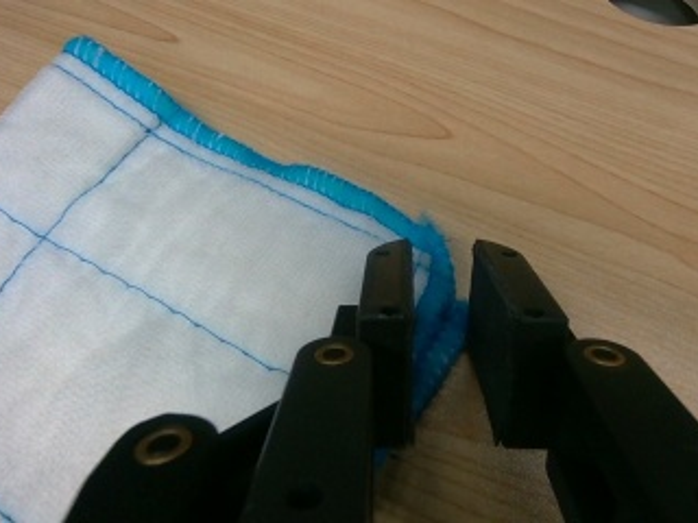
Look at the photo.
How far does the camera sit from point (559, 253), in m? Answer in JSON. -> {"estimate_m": 0.119}
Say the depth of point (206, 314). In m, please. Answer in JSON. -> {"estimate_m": 0.096}
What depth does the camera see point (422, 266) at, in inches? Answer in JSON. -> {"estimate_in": 3.9}
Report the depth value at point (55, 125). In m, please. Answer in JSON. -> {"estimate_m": 0.115}
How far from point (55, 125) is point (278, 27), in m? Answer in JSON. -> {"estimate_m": 0.082}
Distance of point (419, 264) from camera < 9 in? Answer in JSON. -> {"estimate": true}
